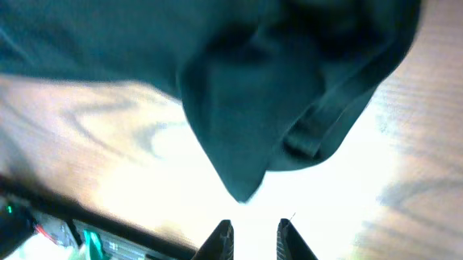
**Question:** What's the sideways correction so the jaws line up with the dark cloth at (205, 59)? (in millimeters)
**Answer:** From here, 33 mm left.

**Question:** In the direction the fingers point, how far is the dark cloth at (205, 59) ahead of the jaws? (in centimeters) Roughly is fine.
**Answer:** Still 10 cm.

